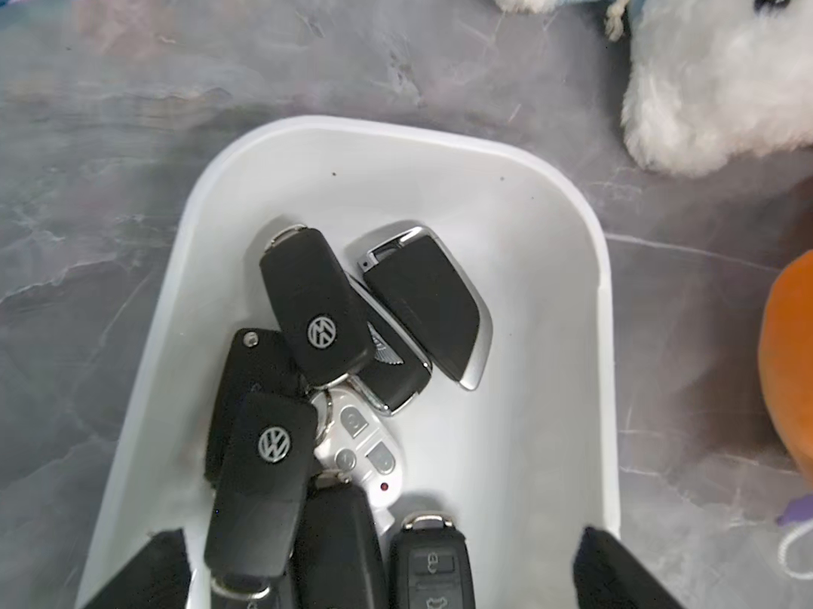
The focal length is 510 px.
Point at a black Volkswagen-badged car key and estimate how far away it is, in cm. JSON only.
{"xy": [337, 544], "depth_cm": 19.7}
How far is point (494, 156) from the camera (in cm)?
20.4
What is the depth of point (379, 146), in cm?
20.9
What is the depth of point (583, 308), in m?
0.197
